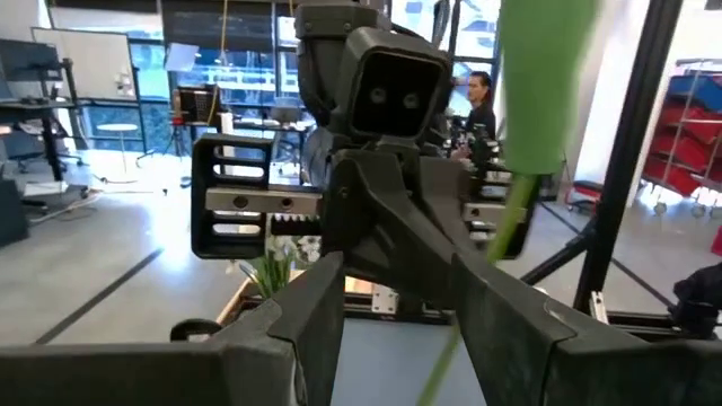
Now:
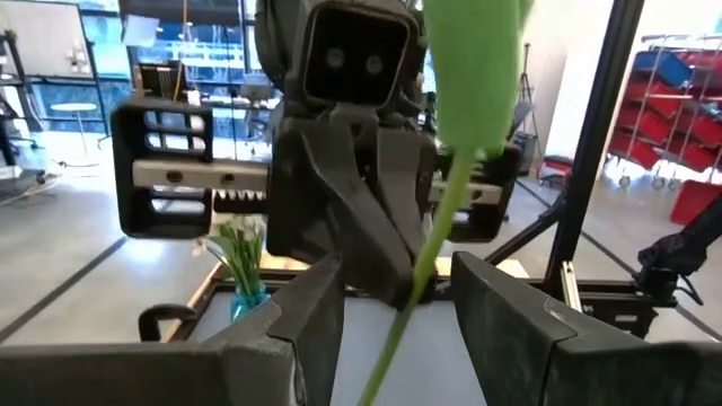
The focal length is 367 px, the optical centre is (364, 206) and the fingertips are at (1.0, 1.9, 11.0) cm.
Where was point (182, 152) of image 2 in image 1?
[244, 179]
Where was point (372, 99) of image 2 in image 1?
[409, 131]
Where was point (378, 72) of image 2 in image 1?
[414, 108]
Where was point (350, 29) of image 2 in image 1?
[391, 71]
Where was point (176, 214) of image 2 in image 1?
[234, 236]
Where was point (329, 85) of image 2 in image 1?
[371, 119]
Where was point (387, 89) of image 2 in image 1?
[420, 122]
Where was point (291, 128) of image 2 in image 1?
[346, 157]
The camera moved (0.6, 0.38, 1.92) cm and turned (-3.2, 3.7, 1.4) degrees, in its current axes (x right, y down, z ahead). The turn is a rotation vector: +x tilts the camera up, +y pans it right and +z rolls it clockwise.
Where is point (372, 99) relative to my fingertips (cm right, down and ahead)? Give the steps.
Match in image 1: (409, 131)
Lens distortion: small
Corrected for the turn = (409, 131) rotated by (3.2, -3.7, -1.4) degrees = (383, 109)
Disparity in x = 383 - 372 = 11 px
Pixels from centre = 383 - 364 = 19 px
Depth = (focal length * move right - pixels from centre * move ahead) / disparity = (367 * 0.6 - 19 * 1.92) / 11 = (220.2 - 36.48) / 11 = 183.72 / 11 = 16.7 cm
Right of the camera = (x - centre x) * depth / focal length = (372 - 364) * 16.7 / 367 = 0.4 cm
Down from the camera = (y - centre y) * depth / focal length = (99 - 206) * 16.7 / 367 = -4.9 cm
Offset = (right, down, depth) - fingertips = (0.4, -4.9, 16.7) - (1.0, 1.9, 11.0) = (-0.6, -6.8, 5.7) cm
Would the fingertips close on that exact spot? no
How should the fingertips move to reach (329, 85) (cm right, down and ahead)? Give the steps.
Match in image 1: (371, 119)
Lens distortion: small
Corrected for the turn = (371, 119) rotated by (3.2, -3.7, -1.4) degrees = (345, 97)
Disparity in x = 345 - 329 = 16 px
Pixels from centre = 345 - 364 = -19 px
Depth = (focal length * move right - pixels from centre * move ahead) / disparity = (367 * 0.6 - (-19) * 1.92) / 16 = (220.2 - (-36.48)) / 16 = 256.68 / 16 = 16.0 cm
Right of the camera = (x - centre x) * depth / focal length = (329 - 364) * 16.0 / 367 = -1.5 cm
Down from the camera = (y - centre y) * depth / focal length = (85 - 206) * 16.0 / 367 = -5.3 cm
Offset = (right, down, depth) - fingertips = (-1.5, -5.3, 16.0) - (1.0, 1.9, 11.0) = (-2.5, -7.2, 5.0) cm
Would the fingertips close on that exact spot? no
